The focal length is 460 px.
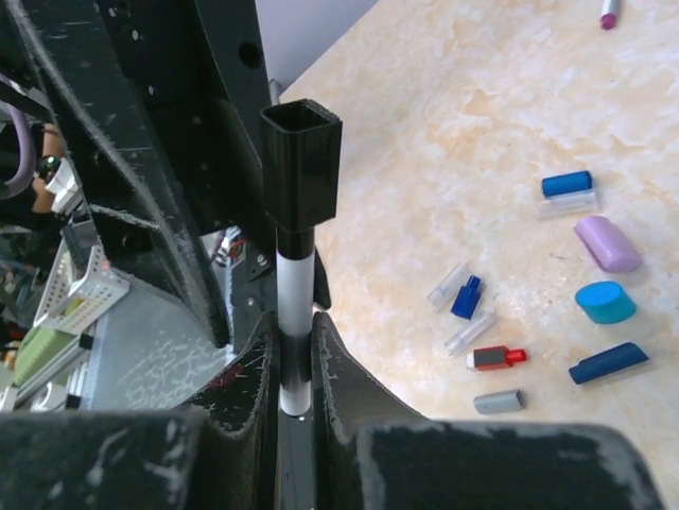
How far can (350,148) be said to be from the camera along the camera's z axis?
565 mm

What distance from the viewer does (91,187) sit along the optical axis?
0.138 meters

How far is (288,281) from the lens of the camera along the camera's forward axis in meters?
0.111

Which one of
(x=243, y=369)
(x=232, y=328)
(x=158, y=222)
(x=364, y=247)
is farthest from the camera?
(x=232, y=328)

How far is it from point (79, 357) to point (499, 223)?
30.98 inches

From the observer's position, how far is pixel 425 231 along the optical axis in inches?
16.85

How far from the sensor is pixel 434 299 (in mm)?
380

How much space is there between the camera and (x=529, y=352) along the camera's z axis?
1.052ft

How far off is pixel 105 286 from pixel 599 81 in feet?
2.534

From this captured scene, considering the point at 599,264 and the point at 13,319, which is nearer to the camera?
the point at 599,264

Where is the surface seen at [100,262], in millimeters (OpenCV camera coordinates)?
(-425, 14, 789)

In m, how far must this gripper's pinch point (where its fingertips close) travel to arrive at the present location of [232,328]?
0.424

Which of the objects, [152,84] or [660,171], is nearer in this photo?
[152,84]

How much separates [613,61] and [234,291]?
1.496ft

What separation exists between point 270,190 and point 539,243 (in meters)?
0.304

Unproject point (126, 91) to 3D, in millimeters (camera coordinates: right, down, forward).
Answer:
(-56, -43, 118)

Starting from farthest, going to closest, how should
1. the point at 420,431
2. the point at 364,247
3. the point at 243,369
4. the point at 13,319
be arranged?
the point at 13,319
the point at 364,247
the point at 243,369
the point at 420,431

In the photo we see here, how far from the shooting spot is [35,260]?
3.383 metres

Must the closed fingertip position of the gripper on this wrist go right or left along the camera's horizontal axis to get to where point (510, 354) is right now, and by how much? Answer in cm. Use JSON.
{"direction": "right", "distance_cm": 12.9}

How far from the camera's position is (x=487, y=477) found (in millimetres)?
33

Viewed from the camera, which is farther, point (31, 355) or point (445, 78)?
point (31, 355)

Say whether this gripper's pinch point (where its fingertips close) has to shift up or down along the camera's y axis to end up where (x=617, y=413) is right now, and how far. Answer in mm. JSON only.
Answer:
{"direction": "down", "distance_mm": 71}

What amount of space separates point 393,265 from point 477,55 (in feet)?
0.790

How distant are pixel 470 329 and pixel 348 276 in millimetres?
157

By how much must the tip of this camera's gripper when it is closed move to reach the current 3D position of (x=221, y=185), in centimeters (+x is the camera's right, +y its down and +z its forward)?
(-3.3, -4.8, 2.7)

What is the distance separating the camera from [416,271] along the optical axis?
41.5 cm

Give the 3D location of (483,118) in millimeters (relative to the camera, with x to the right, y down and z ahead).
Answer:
(135, -129, 441)
